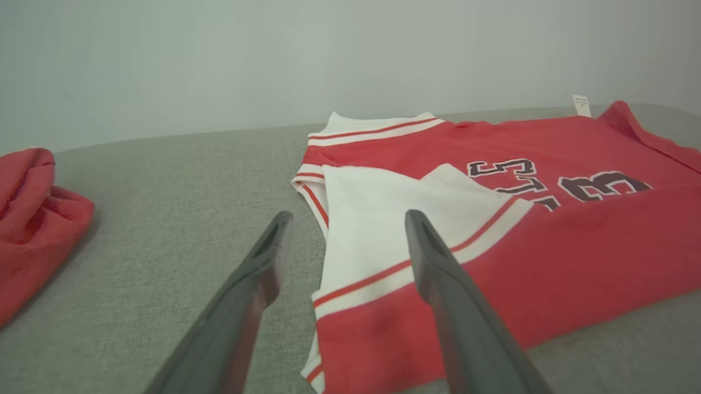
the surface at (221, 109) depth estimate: 50 cm
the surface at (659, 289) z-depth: 16 cm
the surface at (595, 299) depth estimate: 15 cm
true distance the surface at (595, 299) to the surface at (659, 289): 5 cm
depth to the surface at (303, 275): 17 cm
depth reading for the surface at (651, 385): 12 cm
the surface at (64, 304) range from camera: 15 cm
